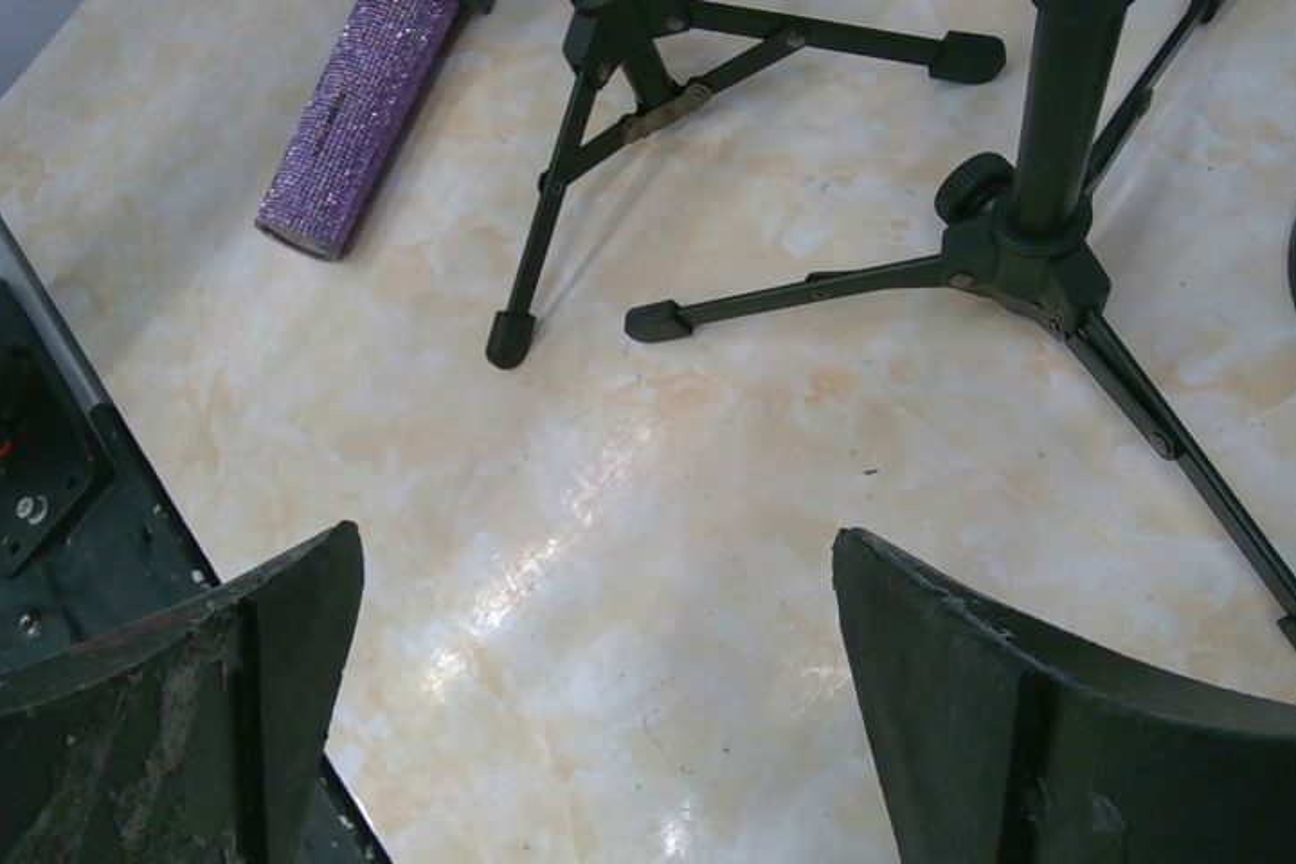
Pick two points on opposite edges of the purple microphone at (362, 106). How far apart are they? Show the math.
Real span ≈ 4.0 cm
Edge pixels: (320, 82), (401, 130)
Span in the image = sqrt((401 - 320)^2 + (130 - 82)^2) = 94 px
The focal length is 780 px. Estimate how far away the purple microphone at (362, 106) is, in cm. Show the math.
Distance from the camera = focal length * real span / span in the image = 780 * 4.0 / 94 = 33.2 cm
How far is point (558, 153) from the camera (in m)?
0.26
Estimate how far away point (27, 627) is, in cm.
33.7
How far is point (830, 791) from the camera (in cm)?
21.0
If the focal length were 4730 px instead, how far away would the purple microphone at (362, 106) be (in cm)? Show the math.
Distance from the camera = focal length * real span / span in the image = 4730 * 4.0 / 94 = 201.3 cm
